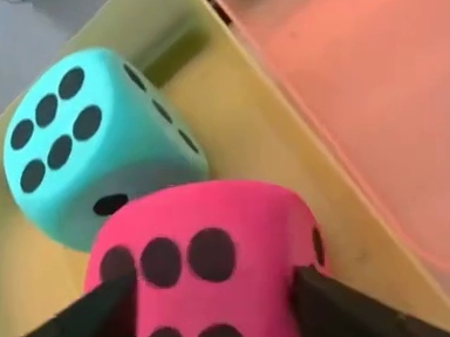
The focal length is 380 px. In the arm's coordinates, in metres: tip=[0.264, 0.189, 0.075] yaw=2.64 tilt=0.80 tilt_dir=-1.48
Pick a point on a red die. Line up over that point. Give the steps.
Red die: at (211, 239)
Spot straight below the gripper: (215, 280)
Error right in the image ≈ -0.001 m
Error up in the image ≈ 0.012 m
Image right, in the arm's axes = (cos(yaw), sin(yaw)) = (cos(2.64), sin(2.64)) = (-0.877, 0.481)
Image up, in the arm's axes = (-sin(yaw), cos(yaw)) = (-0.481, -0.877)
Move = error right * image right + error up * image up = -0.001 * (-0.877, 0.481) + 0.012 * (-0.481, -0.877) = (-0.005, -0.011) m
New position = tip + move = (0.264, 0.189) + (-0.005, -0.011) = (0.259, 0.178) m
Distance to move = sqrt((-0.005)^2 + (-0.011)^2) = 0.012 m
Already lined up (within 0.02 m)? 0.012 < 0.02, so yes
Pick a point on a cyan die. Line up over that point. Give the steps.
Cyan die: at (101, 145)
Spot straight below the gripper: (215, 280)
Error right in the image ≈ -0.051 m
Error up in the image ≈ 0.058 m
Image right, in the arm's axes = (cos(yaw), sin(yaw)) = (cos(2.64), sin(2.64)) = (-0.877, 0.481)
Image up, in the arm's axes = (-sin(yaw), cos(yaw)) = (-0.481, -0.877)
Move = error right * image right + error up * image up = -0.051 * (-0.877, 0.481) + 0.058 * (-0.481, -0.877) = (0.017, -0.075) m
New position = tip + move = (0.264, 0.189) + (0.017, -0.075) = (0.281, 0.114) m
Distance to move = sqrt(0.017^2 + (-0.075)^2) = 0.077 m
Already lined up (within 0.02 m)? 0.077 >= 0.02, so no
